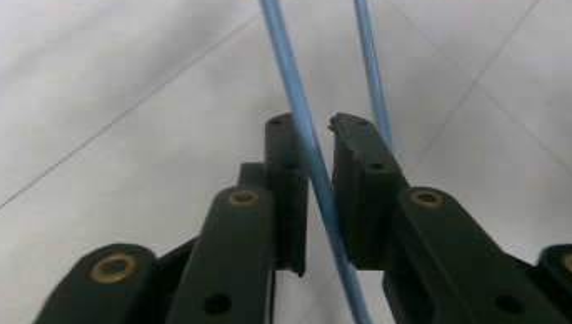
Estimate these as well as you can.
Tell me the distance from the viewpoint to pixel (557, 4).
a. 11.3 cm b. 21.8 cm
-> b
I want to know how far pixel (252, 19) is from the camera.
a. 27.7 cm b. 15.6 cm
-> b
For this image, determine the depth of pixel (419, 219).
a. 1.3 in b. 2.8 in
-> b
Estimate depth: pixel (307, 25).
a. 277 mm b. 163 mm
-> b
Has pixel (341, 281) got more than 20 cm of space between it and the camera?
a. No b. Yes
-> a
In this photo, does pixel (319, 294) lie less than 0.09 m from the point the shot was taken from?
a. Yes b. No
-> b
